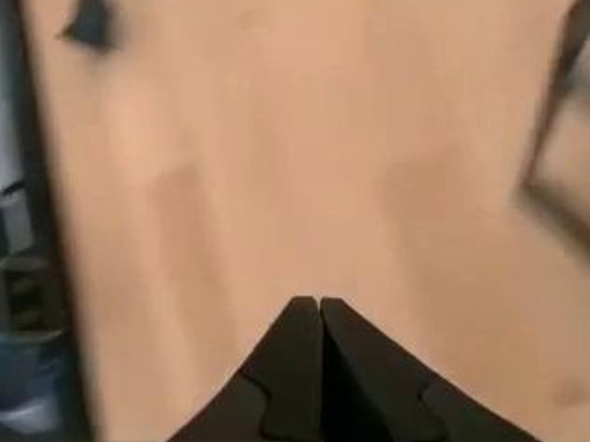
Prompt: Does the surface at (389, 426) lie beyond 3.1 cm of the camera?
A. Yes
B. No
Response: A

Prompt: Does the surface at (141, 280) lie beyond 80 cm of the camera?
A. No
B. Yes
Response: A

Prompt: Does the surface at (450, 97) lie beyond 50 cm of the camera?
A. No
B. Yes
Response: A

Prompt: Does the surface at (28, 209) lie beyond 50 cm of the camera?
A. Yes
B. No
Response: B

